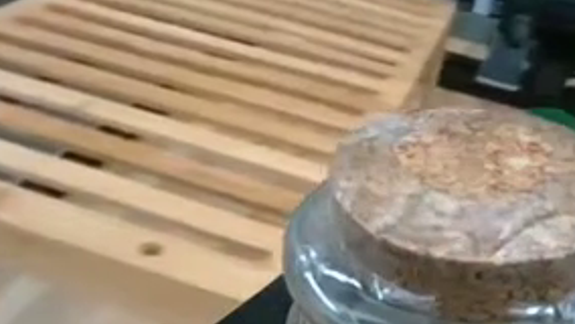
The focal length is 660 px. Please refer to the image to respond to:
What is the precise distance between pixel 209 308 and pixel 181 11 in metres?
0.266

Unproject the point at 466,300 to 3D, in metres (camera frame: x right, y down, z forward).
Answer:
(0.018, 0.014, 0.063)

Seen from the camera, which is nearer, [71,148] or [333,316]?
[333,316]

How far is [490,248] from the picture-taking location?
0.203 feet

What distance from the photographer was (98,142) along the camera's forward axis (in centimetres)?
31.2

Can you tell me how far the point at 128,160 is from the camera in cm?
30.3

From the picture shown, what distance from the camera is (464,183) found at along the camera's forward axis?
0.070 meters

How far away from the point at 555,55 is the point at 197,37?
497 millimetres

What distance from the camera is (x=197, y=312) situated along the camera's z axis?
0.809 ft

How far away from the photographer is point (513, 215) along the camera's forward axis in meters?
0.066

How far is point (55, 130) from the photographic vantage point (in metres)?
0.317

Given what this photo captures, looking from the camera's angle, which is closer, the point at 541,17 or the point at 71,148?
the point at 71,148

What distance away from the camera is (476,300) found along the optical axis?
0.205 ft

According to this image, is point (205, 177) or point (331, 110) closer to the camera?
point (205, 177)

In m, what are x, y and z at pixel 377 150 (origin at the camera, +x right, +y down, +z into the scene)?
(0.011, -0.001, 0.075)

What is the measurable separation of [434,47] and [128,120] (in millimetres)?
235

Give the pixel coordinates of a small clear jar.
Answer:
[466, 322]
